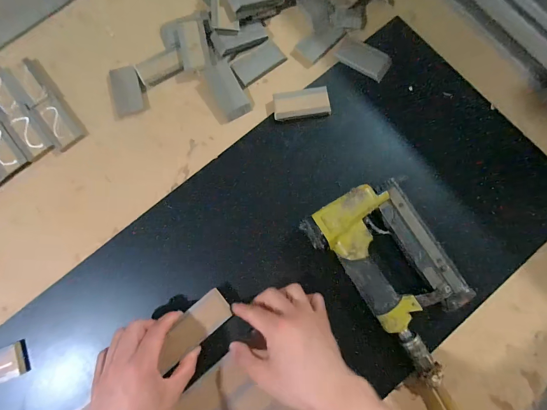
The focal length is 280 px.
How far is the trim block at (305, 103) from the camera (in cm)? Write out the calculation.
Opposite edges: (273, 107), (329, 100)
Real size ≈ 8.2 cm
Size in the image = √((329 - 273)² + (107 - 100)²) = 56 px
Distance = focal length · real size / size in the image = 280 · 8.2 / 56 = 41.0 cm
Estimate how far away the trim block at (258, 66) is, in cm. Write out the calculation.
Opposite edges: (235, 76), (278, 47)
Real size ≈ 7.8 cm
Size in the image = √((278 - 235)² + (76 - 47)²) = 52 px
Distance = focal length · real size / size in the image = 280 · 7.8 / 52 = 42.0 cm
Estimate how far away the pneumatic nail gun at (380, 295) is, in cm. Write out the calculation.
Opposite edges: (316, 211), (439, 383)
Real size ≈ 26.6 cm
Size in the image = √((439 - 316)² + (383 - 211)²) = 211 px
Distance = focal length · real size / size in the image = 280 · 26.6 / 211 = 35.3 cm
